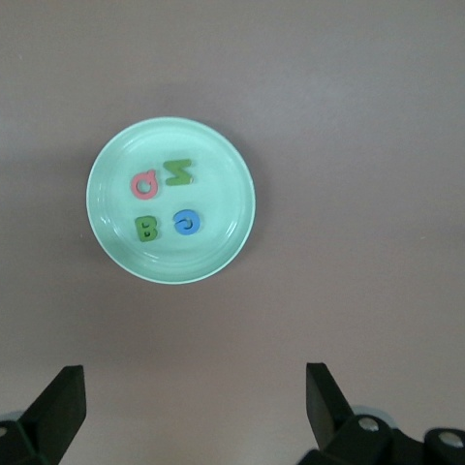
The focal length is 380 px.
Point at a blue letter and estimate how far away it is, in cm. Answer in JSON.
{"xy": [187, 222], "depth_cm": 46.1}
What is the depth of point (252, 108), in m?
0.434
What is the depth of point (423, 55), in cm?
41.4
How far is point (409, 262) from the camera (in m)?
0.476
